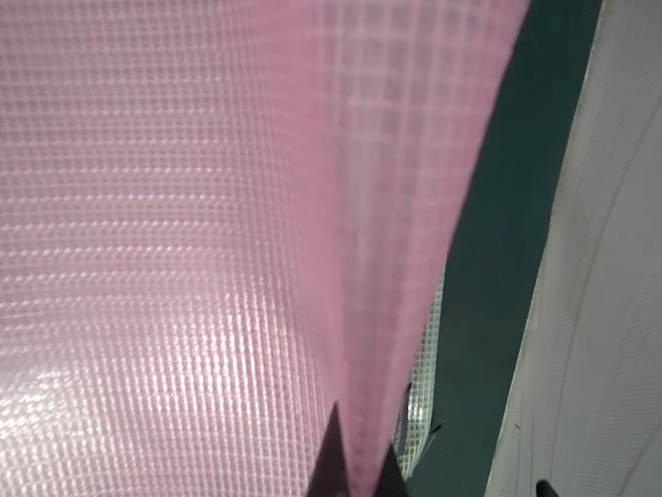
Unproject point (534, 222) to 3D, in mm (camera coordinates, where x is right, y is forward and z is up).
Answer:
(99, 178, 12)

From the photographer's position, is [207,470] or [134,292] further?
[207,470]

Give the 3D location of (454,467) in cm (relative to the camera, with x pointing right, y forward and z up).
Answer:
(7.2, 22.5, -11.6)

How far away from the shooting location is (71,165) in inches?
3.83

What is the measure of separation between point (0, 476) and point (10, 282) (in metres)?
0.059

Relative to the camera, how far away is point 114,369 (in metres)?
0.118

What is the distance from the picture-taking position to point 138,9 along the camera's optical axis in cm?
8.8

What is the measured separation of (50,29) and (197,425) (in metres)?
0.112

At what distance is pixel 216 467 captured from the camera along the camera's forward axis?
13.4 centimetres

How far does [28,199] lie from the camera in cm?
9.8

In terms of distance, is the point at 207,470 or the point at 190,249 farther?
the point at 207,470

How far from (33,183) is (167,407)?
73 mm

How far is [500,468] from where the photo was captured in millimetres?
242

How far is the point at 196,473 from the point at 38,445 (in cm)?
4.8

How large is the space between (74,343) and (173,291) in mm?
31

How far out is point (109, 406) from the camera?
12.2cm

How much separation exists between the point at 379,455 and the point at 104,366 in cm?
8.7

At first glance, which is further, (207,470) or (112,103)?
(207,470)

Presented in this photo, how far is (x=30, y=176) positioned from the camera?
9.6cm

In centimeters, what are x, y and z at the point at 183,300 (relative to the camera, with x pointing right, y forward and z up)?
(-4.4, 11.4, -1.4)

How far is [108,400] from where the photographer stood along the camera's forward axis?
121mm
